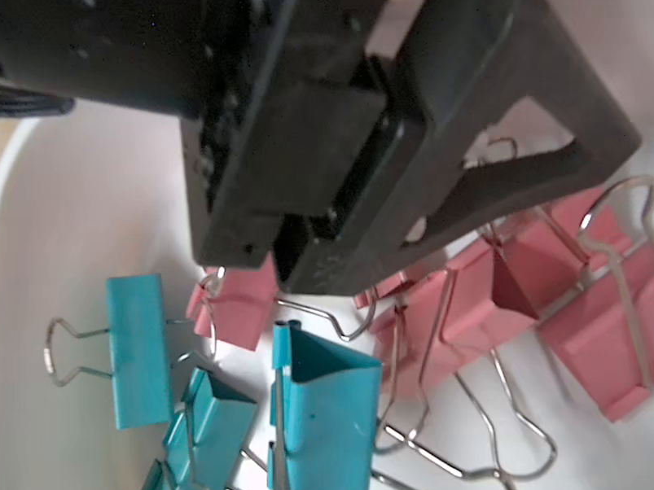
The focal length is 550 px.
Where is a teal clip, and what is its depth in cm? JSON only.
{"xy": [207, 436], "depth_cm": 18.7}
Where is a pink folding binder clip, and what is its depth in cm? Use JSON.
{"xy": [630, 334], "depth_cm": 15.2}
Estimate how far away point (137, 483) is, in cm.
20.7
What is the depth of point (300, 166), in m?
0.091
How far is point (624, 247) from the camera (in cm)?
16.4
